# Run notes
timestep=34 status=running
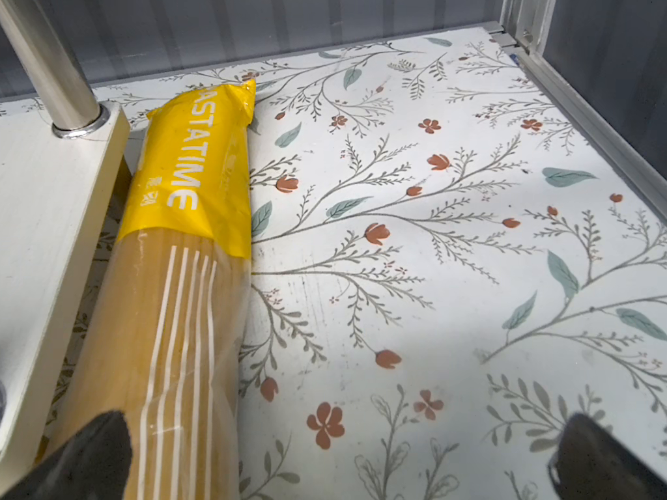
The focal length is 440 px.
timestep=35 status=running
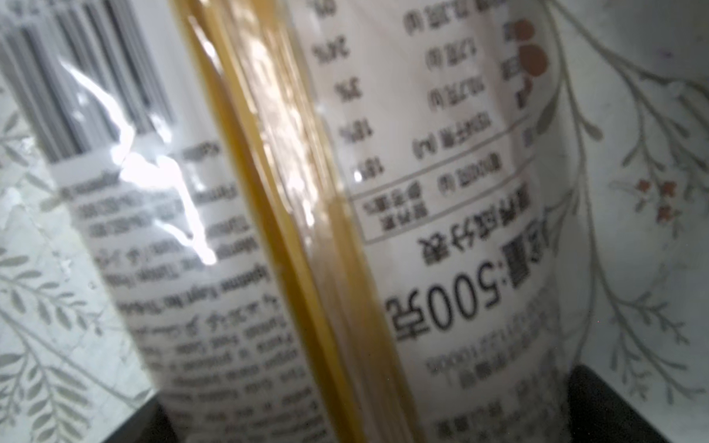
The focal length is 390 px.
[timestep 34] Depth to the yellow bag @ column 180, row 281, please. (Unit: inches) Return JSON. {"value_in": 8.1}
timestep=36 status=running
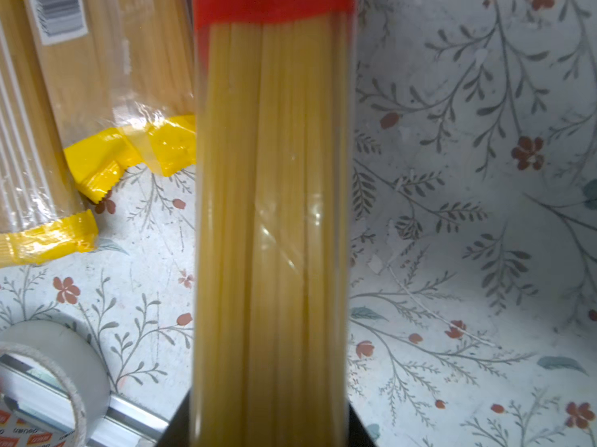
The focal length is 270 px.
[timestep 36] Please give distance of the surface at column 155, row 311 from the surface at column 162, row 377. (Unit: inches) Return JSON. {"value_in": 1.8}
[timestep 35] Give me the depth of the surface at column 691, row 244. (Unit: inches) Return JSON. {"value_in": 3.6}
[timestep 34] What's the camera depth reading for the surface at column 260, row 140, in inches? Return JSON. {"value_in": 13.0}
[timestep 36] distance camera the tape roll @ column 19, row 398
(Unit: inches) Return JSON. {"value_in": 6.8}
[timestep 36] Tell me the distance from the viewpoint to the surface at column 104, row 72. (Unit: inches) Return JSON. {"value_in": 4.5}
